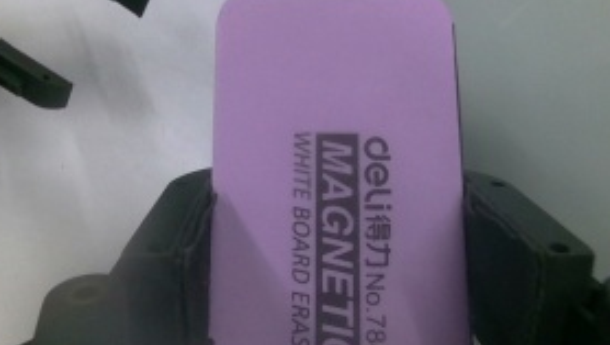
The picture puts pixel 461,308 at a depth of 86 mm.
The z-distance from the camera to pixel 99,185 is 281 mm.
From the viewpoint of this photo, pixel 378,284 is 87 mm away.
